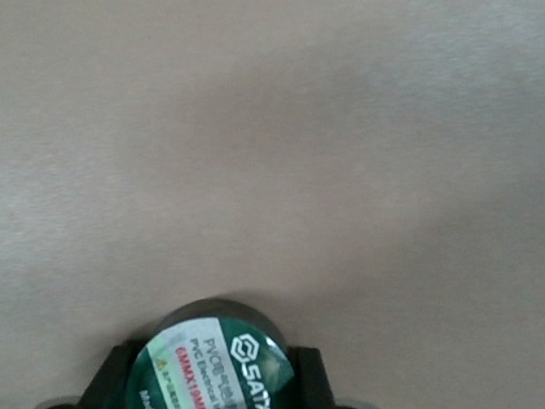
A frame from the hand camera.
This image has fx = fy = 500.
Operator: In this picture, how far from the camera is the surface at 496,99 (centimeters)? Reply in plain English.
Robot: The camera sees the surface at 496,99 at a depth of 15 centimeters.
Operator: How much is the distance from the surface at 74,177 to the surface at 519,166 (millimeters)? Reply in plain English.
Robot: Going straight from the surface at 74,177 to the surface at 519,166 covers 133 millimeters.
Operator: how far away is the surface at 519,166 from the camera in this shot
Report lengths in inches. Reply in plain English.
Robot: The surface at 519,166 has a depth from the camera of 6 inches.
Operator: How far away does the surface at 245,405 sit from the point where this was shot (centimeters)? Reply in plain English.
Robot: The camera sees the surface at 245,405 at a depth of 13 centimeters.
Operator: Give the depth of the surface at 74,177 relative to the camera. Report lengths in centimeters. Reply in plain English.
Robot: The surface at 74,177 appears at a camera distance of 15 centimeters.
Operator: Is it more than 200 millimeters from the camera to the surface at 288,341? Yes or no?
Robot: No.
